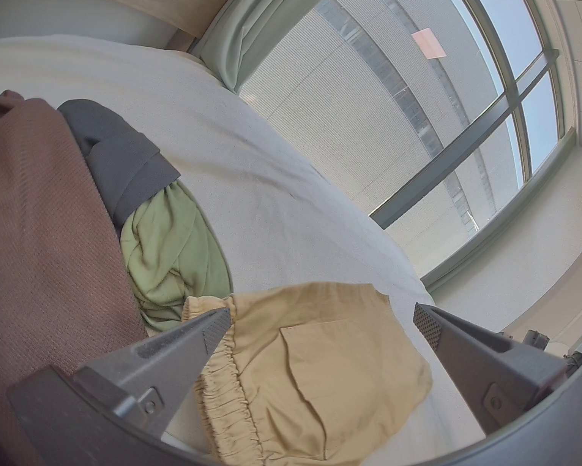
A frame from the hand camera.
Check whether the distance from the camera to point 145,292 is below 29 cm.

Yes

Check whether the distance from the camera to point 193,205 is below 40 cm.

Yes

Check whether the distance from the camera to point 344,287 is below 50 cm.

Yes

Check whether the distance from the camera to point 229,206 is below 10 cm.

No

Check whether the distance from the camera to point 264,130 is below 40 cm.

No

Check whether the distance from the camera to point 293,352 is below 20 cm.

Yes

